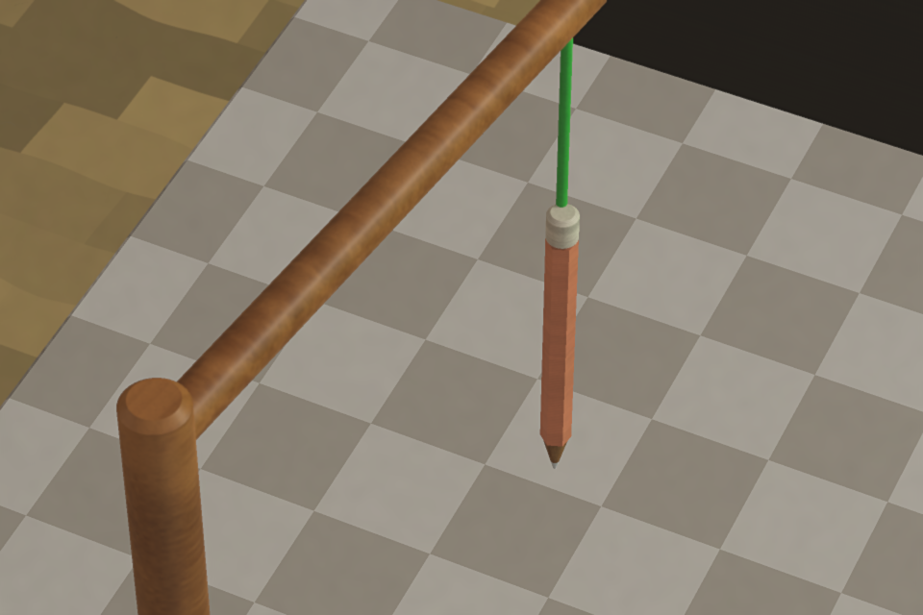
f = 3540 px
Operator: Given 0.4 m, is pixel (566, 343) nearer the camera than that?
Robot: No.
Operator: How far does the camera sit from the pencil @ (559, 328)?
Robot: Approximately 0.84 m.
Operator: So which is further, pixel (318, 290) or pixel (321, 227)?
Robot: Pixel (321, 227).
